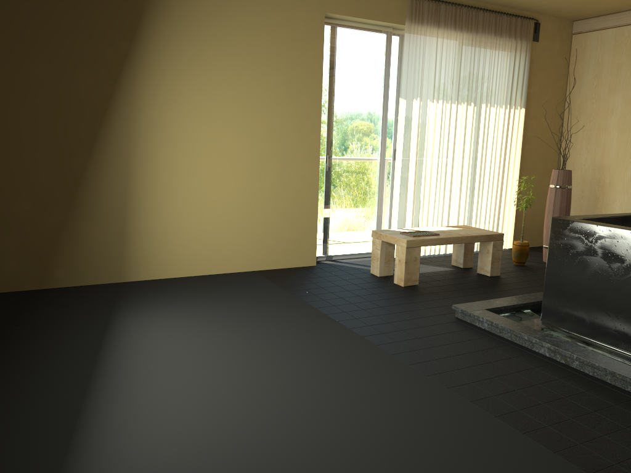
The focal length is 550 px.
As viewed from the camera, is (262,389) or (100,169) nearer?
(262,389)

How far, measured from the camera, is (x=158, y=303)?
3897mm

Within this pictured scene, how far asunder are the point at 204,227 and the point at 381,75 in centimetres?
235

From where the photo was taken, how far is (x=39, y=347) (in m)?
3.03

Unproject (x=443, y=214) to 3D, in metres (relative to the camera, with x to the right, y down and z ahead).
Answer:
(1.37, -0.14, 5.83)

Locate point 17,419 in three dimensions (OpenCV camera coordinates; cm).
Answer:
(-124, 79, 227)

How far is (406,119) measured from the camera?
5430mm

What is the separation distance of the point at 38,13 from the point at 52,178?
117cm

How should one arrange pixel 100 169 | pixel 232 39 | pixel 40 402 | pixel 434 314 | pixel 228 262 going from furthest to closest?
pixel 228 262 → pixel 232 39 → pixel 100 169 → pixel 434 314 → pixel 40 402

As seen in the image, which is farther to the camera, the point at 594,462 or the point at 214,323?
the point at 214,323

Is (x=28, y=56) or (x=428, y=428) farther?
(x=28, y=56)

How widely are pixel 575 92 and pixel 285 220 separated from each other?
388cm

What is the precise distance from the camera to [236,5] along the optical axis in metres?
4.49

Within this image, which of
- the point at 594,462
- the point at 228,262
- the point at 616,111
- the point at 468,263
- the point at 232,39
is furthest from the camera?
the point at 616,111

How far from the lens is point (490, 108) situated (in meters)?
5.91

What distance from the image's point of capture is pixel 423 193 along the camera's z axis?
5675 millimetres

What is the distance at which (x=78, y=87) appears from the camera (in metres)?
4.05

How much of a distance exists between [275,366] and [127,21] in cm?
287

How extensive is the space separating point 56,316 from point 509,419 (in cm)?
279

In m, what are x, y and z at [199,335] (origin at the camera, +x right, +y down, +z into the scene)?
(-0.70, 0.65, 3.30)

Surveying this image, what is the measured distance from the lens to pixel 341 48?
5.20m

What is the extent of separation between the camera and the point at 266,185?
16.0 ft

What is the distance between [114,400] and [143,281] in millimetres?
2087
